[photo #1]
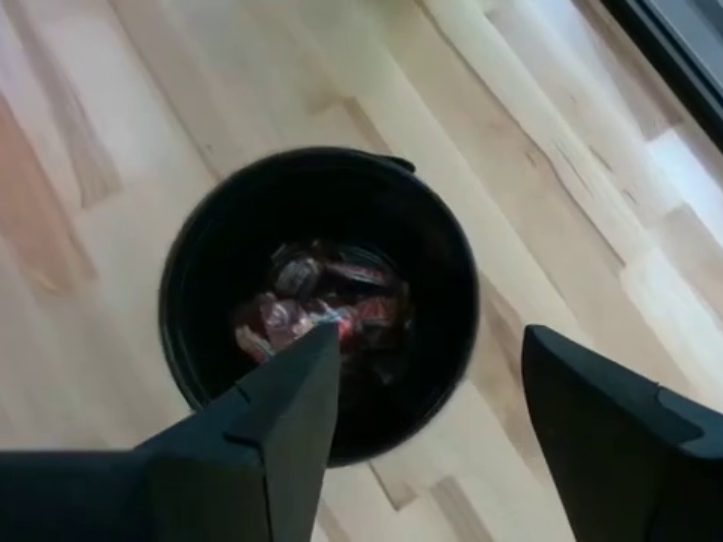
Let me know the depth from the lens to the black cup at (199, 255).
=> 24.6 cm
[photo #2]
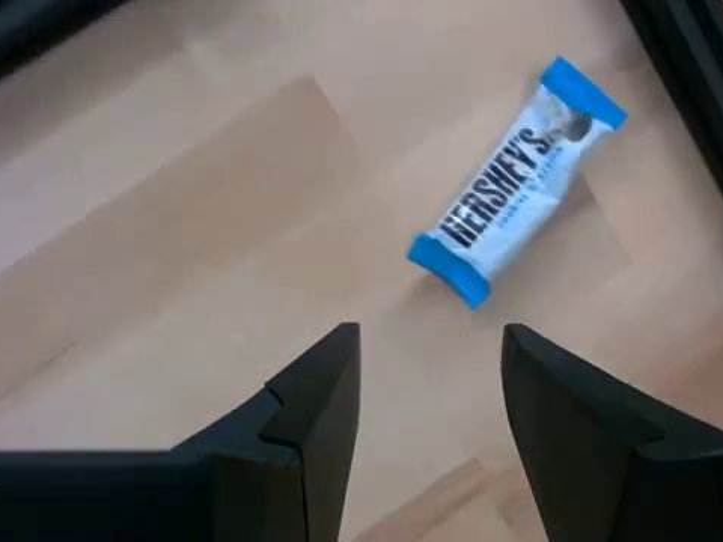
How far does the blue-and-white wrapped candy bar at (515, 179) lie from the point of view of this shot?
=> 17.8 cm
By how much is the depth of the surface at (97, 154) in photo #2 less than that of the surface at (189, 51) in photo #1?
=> 19.8 cm
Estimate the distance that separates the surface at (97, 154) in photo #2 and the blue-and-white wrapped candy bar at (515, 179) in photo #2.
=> 15.4 cm
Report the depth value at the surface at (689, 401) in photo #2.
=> 20.2 cm
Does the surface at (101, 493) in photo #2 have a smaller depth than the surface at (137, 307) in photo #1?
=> Yes
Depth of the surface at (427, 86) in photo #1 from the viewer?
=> 37.7 cm
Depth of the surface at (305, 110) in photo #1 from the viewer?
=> 37.2 cm
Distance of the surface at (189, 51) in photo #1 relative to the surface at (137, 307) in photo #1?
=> 19.8 cm
